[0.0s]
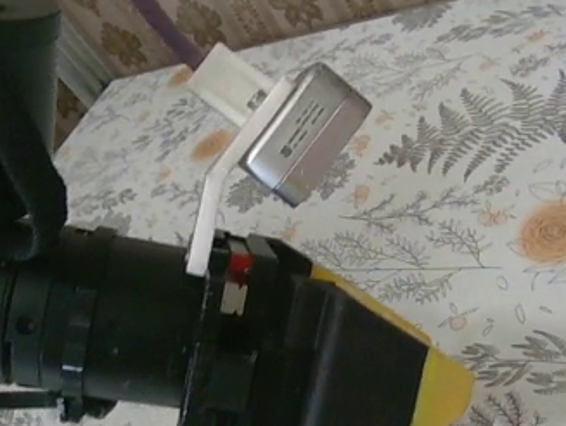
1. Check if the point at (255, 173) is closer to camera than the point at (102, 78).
Yes
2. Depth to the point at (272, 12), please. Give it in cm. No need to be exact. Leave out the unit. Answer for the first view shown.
77
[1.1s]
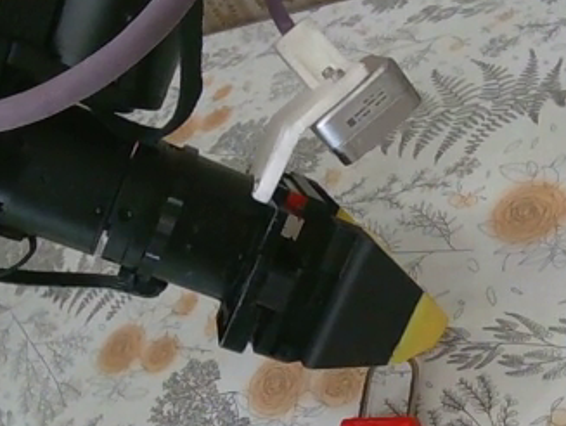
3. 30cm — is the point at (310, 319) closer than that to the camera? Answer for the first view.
Yes
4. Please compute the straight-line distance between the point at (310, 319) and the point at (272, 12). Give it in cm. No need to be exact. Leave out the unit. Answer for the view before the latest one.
61
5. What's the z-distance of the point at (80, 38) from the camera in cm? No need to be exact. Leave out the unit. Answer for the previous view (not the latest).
94
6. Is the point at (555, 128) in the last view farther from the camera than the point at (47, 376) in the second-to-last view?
Yes
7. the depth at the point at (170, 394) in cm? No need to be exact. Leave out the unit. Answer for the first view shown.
22
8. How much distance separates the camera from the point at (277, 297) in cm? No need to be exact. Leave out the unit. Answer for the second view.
26
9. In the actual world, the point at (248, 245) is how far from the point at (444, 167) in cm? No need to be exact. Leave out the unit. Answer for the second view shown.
20
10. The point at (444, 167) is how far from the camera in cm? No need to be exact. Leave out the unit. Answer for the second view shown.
43
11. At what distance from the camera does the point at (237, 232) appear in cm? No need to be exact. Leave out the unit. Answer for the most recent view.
28
